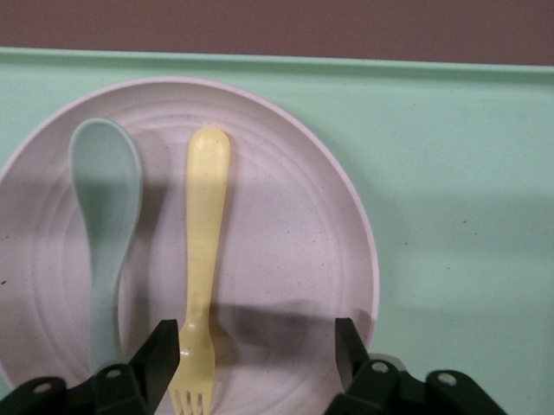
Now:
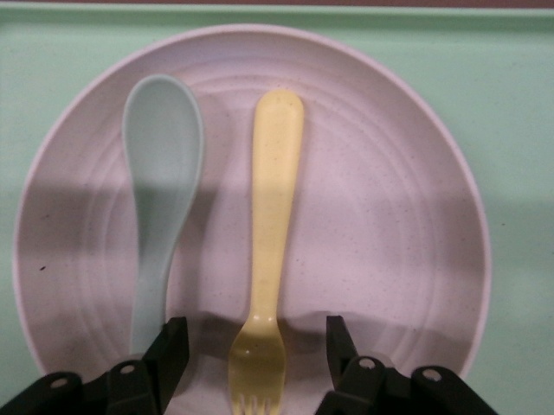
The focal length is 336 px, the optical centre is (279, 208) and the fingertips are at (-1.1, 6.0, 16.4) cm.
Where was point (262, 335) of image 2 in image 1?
[195, 339]
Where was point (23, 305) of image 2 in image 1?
out of view
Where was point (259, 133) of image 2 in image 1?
[191, 165]
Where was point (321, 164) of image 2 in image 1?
[247, 191]
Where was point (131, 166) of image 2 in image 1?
[78, 196]
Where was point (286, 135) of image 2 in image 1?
[214, 167]
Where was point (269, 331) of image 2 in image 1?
[200, 335]
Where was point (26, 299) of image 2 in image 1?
out of view
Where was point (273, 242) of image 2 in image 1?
[205, 260]
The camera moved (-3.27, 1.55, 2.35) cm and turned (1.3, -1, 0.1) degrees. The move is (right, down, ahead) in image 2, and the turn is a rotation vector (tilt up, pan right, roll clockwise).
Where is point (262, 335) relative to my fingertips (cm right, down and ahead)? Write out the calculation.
In image 1: (195, 339)
Lens distortion: small
Corrected for the turn = (195, 339) rotated by (-1.3, 1, -0.1) degrees = (201, 347)
Parallax in x = 201 − 262 = -61 px
Pixels from centre = 201 − 279 = -78 px
Depth = (focal length × move right − pixels from centre × move ahead) ÷ parallax = (336 × (-3.27) − (-78) × 2.35) ÷ (-61) = (-1098.72 − (-183.3)) ÷ (-61) = -915.42 ÷ (-61) = 15.0 cm
Right of the camera = (x − centre x) × depth ÷ focal length = (262 − 279) × 15.0 ÷ 336 = -0.8 cm
Down from the camera = (y − centre y) × depth ÷ focal length = (335 − 208) × 15.0 ÷ 336 = 5.7 cm
Offset = (right, down, depth) − fingertips = (-0.8, 5.7, 15.0) − (-1.1, 6.0, 16.4) = (0.3, -0.3, -1.4) cm
Between the fingers? yes
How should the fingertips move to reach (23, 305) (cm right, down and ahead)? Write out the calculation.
In image 1: out of view, so can't triangulate
Depth ≈ 14.7 cm
Right of the camera = (x − centre x) × depth ÷ focal length = (23 − 279) × 14.7 ÷ 336 = -11.2 cm
Down from the camera = (y − centre y) × depth ÷ focal length = (305 − 208) × 14.7 ÷ 336 = 4.2 cm
Offset = (right, down, depth) − fingertips = (-11.2, 4.2, 14.7) − (-1.1, 6.0, 16.4) = (-10.1, -1.8, -1.7) cm
Between the fingers? no
